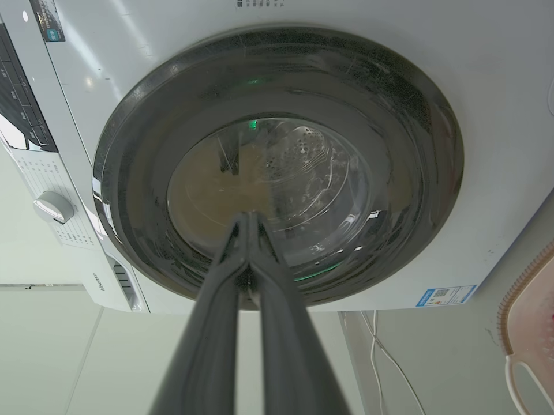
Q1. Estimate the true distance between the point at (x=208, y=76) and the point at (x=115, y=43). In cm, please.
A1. roughly 11 centimeters

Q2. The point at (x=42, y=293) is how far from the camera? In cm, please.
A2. Its depth is about 143 centimeters.

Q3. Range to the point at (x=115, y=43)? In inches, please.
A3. Around 11 inches.

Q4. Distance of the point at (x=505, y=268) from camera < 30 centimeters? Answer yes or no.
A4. no

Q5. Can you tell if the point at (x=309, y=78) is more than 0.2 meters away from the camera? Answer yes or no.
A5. yes

